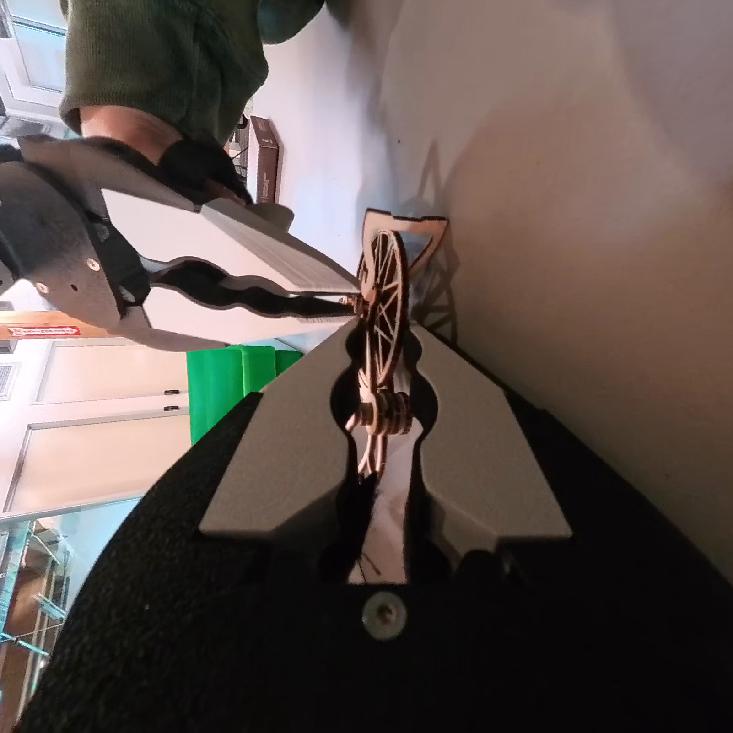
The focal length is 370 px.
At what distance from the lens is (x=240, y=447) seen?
8.1cm

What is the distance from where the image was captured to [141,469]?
3948 millimetres

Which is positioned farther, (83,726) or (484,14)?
(484,14)

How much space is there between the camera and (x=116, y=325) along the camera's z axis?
0.606 feet

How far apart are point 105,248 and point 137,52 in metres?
0.102

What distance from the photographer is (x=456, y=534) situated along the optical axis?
0.068 m

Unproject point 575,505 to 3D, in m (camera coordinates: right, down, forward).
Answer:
(0.039, 0.026, 0.067)

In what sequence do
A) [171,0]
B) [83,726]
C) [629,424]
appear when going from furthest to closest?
[171,0]
[629,424]
[83,726]

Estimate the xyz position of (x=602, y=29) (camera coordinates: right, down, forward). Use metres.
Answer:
(0.051, -0.072, 0.075)

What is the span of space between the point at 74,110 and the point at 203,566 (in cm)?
24.4

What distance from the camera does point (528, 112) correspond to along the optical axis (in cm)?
9.4

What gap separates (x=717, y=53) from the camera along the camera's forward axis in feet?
0.190

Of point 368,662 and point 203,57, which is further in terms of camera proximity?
point 203,57

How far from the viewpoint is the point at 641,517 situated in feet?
0.214

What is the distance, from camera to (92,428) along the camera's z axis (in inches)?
161.10

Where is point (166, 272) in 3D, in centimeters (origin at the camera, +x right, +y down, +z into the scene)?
(-9.1, -4.3, 17.2)

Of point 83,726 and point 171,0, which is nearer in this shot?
point 83,726

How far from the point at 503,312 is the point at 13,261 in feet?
0.708

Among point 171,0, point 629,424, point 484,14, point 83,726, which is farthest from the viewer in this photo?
point 171,0

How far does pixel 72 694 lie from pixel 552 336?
10.6cm

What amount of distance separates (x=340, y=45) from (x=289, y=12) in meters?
0.039

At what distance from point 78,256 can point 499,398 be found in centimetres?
18.1

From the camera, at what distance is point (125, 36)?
0.178m
